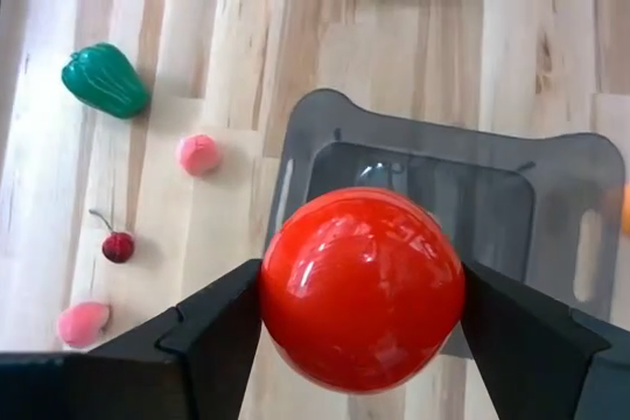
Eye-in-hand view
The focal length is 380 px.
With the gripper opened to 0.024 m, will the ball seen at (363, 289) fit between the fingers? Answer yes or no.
no
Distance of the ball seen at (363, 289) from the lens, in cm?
8.7 cm
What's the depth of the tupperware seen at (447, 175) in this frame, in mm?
299 mm
